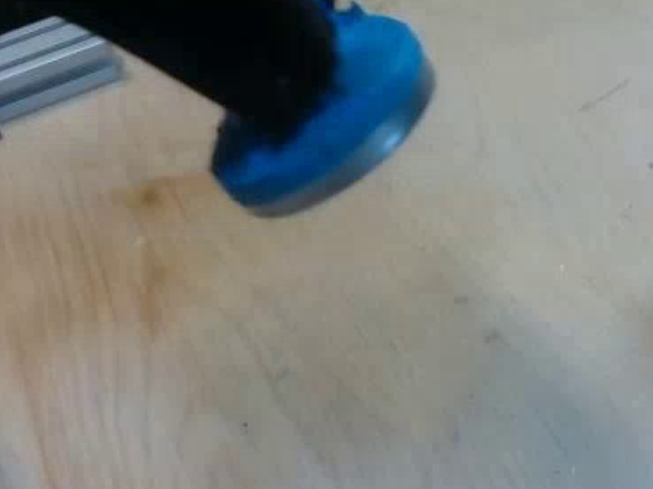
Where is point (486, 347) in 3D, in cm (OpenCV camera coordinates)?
(5.3, 3.4, 35.5)

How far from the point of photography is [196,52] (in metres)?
0.200

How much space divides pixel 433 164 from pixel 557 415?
0.138 meters

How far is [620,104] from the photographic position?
440mm

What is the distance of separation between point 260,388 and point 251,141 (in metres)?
0.161

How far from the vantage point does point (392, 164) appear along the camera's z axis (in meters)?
0.439

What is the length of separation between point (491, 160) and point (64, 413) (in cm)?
18.6

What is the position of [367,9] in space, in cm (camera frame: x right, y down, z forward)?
(2.0, -11.3, 53.2)

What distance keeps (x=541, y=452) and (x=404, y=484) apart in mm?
42

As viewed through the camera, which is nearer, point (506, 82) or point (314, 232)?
point (314, 232)

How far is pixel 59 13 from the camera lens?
19.3 centimetres

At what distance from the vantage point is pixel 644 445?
0.314 metres

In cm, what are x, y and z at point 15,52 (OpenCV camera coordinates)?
(-14.0, -8.7, 52.0)

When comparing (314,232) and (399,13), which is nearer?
(314,232)

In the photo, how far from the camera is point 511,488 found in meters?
0.312

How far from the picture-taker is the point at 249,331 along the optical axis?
1.256 ft

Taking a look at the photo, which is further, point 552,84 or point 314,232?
point 552,84

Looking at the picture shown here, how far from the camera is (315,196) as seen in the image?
0.215 meters

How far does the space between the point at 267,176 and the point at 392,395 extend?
0.152 metres

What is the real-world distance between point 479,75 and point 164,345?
0.612ft

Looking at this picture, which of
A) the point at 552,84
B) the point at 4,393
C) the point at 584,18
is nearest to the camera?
the point at 4,393

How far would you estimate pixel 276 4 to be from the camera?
0.196 meters

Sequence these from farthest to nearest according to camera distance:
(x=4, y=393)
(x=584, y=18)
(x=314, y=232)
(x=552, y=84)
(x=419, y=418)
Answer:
(x=584, y=18) > (x=552, y=84) > (x=314, y=232) > (x=4, y=393) > (x=419, y=418)
